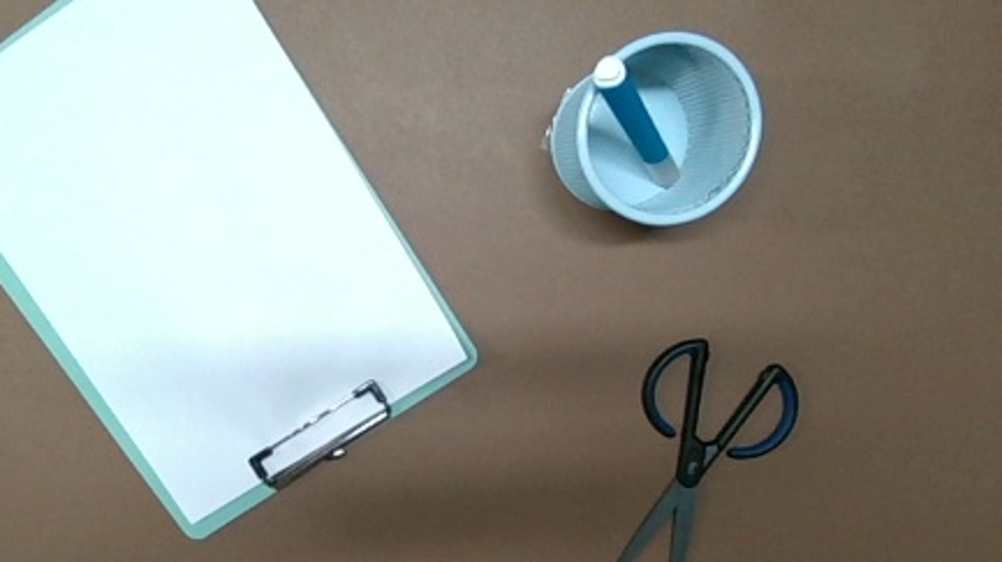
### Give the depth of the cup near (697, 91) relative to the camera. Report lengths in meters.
About 0.477 m from the camera.

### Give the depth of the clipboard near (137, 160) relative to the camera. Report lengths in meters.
About 0.528 m from the camera.

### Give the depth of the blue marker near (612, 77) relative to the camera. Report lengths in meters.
About 0.406 m from the camera.

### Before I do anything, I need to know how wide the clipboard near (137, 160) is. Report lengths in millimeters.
That'd be about 307 mm.

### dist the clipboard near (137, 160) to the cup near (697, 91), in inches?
I'd say 12.6 in.

